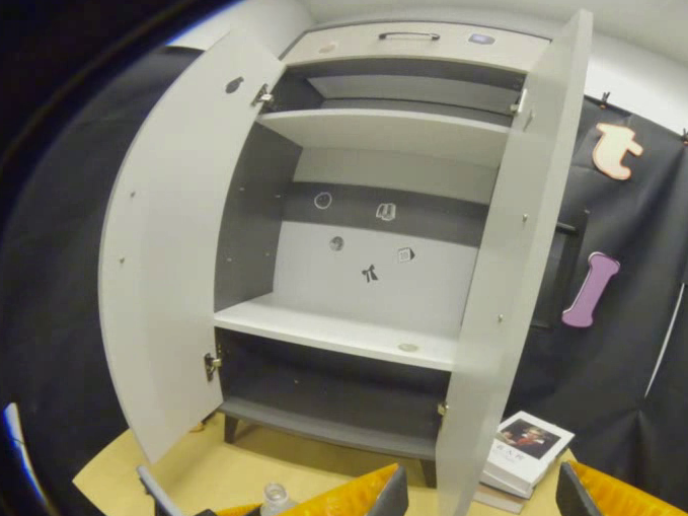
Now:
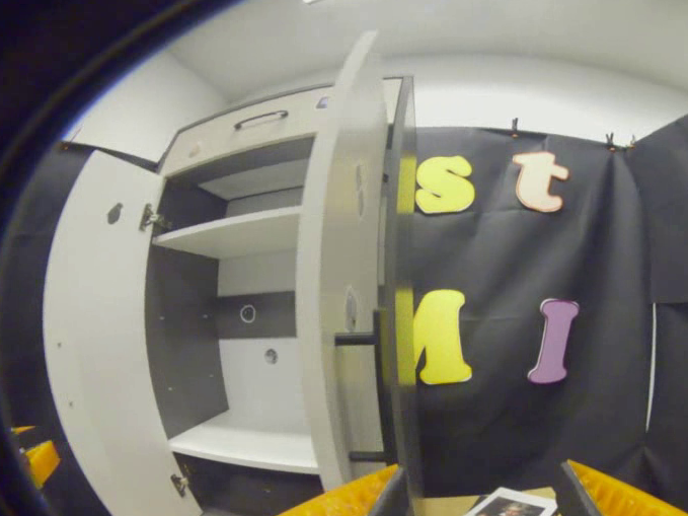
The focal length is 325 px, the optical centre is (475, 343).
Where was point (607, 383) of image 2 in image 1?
[624, 342]
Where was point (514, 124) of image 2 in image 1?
[605, 96]
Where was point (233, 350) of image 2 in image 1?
[296, 232]
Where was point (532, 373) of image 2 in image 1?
[564, 314]
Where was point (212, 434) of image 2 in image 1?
[258, 312]
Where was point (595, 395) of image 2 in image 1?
[611, 350]
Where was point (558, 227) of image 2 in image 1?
[621, 194]
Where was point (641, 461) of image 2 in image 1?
[634, 422]
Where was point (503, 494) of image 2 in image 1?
[523, 417]
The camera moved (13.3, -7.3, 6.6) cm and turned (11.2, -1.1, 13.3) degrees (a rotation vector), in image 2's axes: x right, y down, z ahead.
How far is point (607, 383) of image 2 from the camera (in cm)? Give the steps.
In image 1: (624, 342)
Lens distortion: too large to triangulate
Depth ≈ 100.8 cm
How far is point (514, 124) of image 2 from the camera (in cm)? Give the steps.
In image 1: (605, 96)
Lens distortion: too large to triangulate
Depth ≈ 91.5 cm
